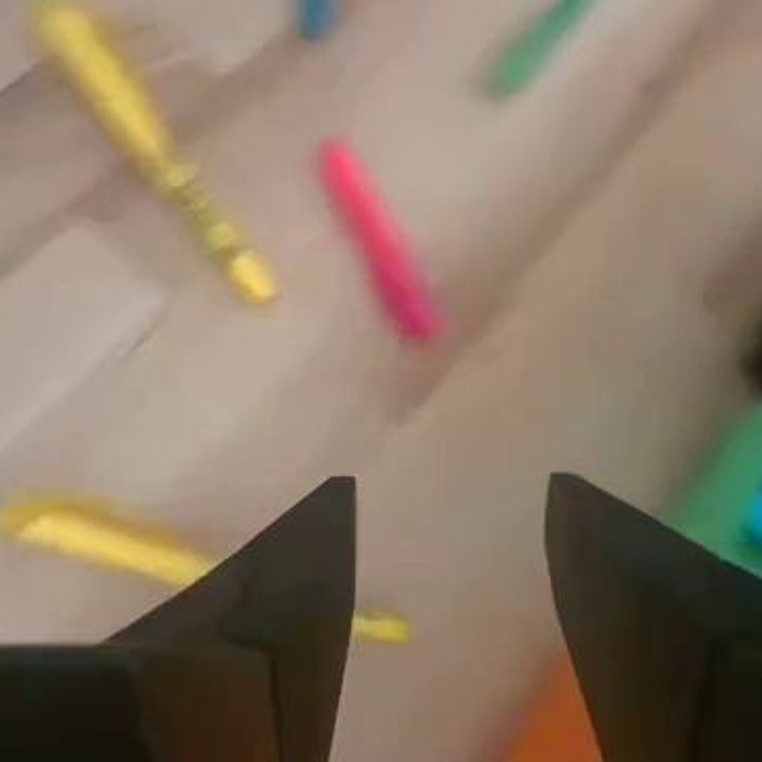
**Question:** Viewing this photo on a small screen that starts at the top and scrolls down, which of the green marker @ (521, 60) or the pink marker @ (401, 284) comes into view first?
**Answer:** The green marker

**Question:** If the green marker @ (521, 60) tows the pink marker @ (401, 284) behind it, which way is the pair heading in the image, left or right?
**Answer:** Right

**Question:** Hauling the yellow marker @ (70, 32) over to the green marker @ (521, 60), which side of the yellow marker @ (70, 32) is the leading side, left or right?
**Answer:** Right

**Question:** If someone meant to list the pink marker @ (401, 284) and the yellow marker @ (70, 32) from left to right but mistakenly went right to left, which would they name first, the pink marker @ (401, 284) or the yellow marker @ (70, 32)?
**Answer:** The pink marker

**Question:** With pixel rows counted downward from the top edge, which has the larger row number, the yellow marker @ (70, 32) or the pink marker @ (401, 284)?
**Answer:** The pink marker

